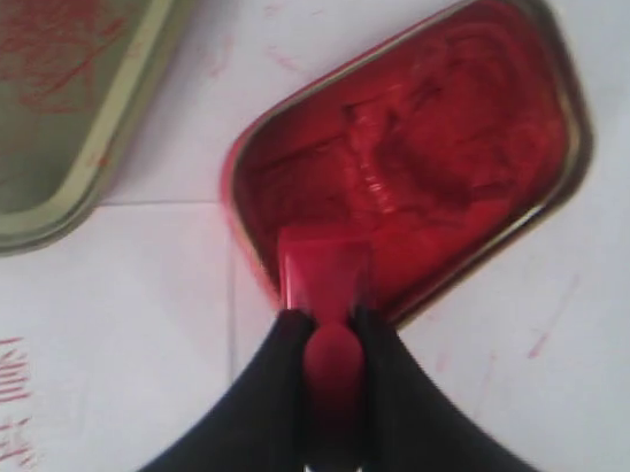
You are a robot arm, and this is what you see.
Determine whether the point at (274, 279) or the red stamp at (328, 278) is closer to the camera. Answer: The red stamp at (328, 278), by the look of it.
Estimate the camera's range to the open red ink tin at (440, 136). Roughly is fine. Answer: The camera is 205 mm from the open red ink tin at (440, 136).
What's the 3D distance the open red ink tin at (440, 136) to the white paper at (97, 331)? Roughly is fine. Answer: It comes to 133 mm.
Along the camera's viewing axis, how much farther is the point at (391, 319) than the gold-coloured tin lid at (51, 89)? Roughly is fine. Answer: Close to 33 mm.
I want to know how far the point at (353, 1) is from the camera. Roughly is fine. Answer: Its depth is about 192 mm.
